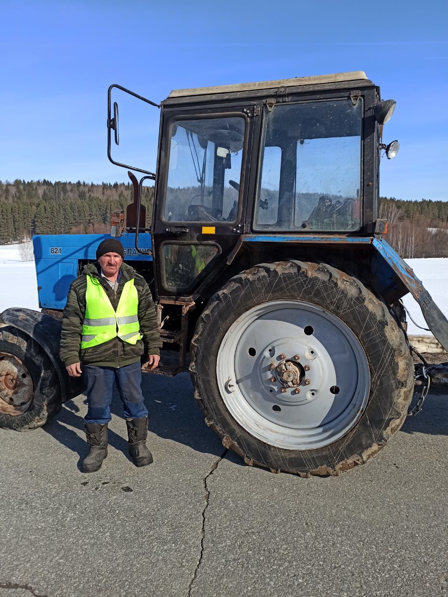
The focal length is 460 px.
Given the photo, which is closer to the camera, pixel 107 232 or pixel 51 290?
pixel 51 290

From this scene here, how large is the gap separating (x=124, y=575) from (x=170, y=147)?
2784 millimetres

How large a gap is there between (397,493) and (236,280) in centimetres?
162

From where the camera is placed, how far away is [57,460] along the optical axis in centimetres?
320

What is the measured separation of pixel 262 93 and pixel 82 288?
184 cm

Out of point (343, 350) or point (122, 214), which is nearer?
point (343, 350)

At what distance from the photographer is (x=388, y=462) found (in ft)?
10.2

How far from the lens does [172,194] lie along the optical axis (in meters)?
3.48

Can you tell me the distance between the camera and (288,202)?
10.4ft

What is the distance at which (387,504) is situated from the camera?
265 cm

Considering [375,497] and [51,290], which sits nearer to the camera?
[375,497]

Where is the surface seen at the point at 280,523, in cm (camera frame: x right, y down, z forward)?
(31, 122, 249)

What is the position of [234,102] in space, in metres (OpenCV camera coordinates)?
(0.07, -1.40, 3.24)

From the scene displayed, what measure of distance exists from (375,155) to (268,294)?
1.14 m

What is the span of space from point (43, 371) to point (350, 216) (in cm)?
256

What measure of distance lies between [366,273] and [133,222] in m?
1.99

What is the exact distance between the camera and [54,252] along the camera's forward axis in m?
4.50

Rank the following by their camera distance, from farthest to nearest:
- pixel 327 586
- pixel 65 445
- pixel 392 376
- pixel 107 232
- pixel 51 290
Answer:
pixel 107 232
pixel 51 290
pixel 65 445
pixel 392 376
pixel 327 586

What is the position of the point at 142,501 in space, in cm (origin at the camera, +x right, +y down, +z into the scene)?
(-49, 120, 270)

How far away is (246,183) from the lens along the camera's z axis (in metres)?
3.22

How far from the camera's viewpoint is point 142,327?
130 inches

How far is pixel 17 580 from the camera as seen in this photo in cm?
208

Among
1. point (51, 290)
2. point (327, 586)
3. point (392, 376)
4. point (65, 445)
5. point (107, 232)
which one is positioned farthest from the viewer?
point (107, 232)
